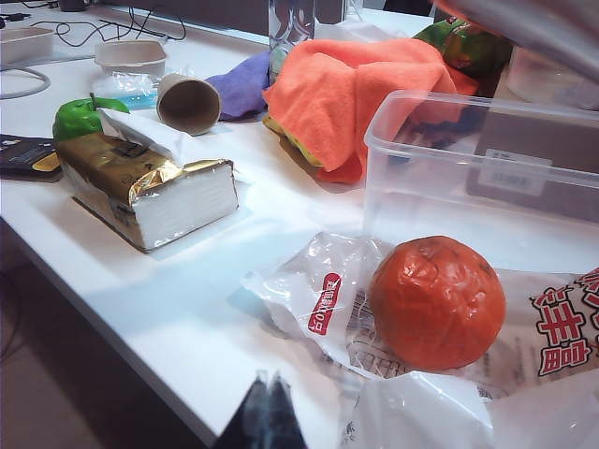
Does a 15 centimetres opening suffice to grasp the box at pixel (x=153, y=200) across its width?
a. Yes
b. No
a
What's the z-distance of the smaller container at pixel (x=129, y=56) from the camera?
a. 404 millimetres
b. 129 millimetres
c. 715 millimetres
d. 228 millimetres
c
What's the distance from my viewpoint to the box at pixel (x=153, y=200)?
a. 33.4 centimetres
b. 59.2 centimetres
a
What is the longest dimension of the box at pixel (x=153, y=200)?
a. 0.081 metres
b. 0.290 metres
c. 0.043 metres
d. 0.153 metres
d
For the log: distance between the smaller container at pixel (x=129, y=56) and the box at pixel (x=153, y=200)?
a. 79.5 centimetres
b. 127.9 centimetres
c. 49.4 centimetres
c
